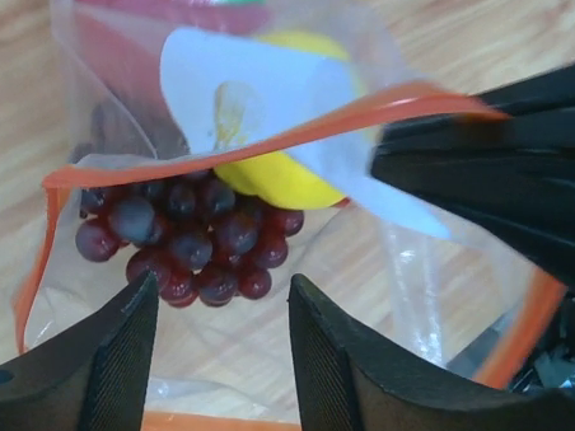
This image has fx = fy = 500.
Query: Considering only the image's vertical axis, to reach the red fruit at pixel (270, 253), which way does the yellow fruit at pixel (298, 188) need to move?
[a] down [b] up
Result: a
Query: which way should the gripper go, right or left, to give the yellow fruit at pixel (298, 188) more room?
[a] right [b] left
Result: b
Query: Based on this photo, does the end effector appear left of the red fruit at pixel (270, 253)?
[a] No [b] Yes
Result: b
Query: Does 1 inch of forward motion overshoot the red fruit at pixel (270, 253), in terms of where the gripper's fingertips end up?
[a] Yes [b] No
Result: b
